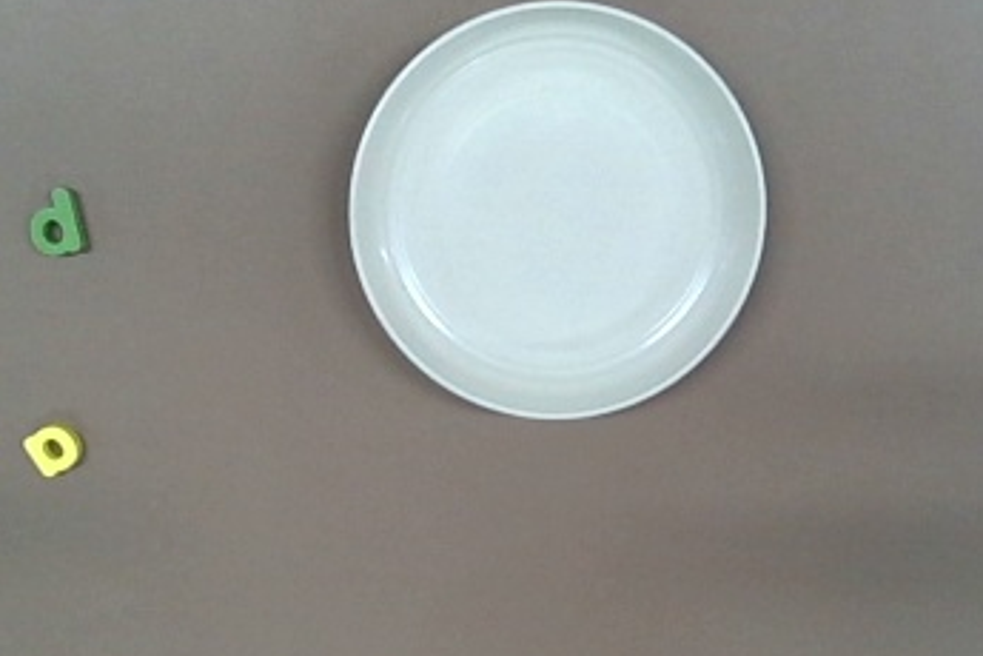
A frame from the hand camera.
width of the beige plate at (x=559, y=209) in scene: 20 cm
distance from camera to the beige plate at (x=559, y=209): 54 cm
